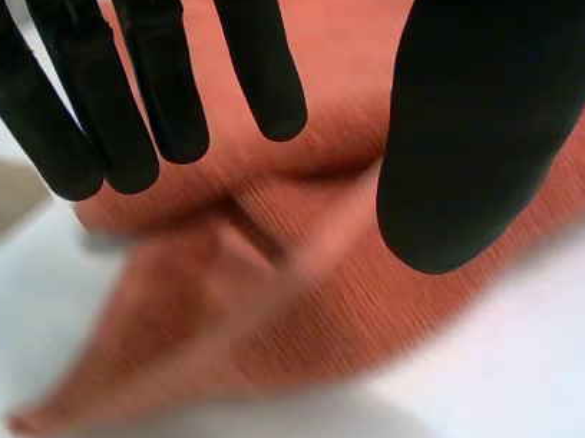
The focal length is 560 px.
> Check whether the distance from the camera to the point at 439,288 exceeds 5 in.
Yes
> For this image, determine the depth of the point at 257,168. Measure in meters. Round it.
Approximately 0.25 m
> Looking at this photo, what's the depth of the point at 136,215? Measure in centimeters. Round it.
Approximately 26 cm
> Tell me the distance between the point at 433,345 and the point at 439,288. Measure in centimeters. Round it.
Approximately 2 cm
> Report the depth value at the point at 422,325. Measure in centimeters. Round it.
Approximately 21 cm
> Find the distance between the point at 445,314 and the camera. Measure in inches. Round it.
Approximately 8 in
